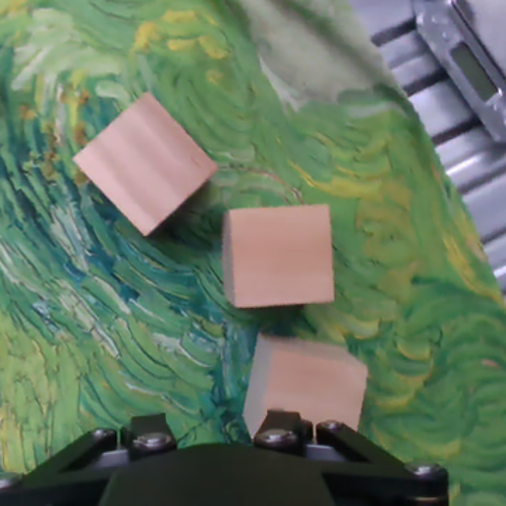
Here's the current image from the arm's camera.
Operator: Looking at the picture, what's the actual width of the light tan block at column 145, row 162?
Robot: Maybe 0.059 m.
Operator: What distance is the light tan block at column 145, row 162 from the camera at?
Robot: Around 0.364 m.
